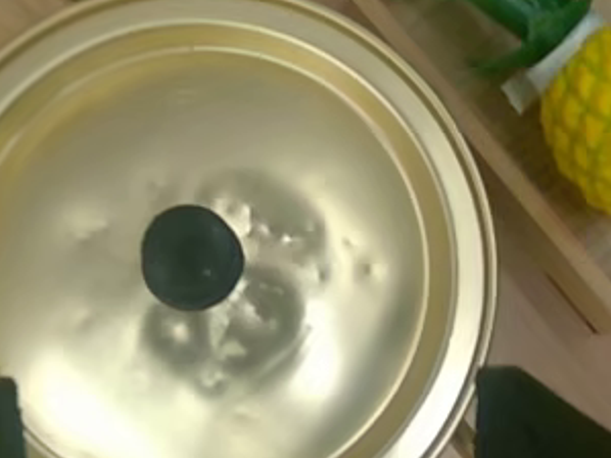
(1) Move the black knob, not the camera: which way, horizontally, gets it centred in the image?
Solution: right
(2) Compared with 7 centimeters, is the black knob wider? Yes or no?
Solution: no
